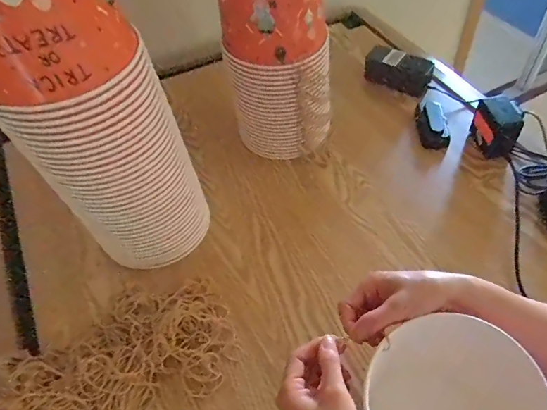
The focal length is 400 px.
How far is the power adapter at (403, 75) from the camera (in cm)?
81.3
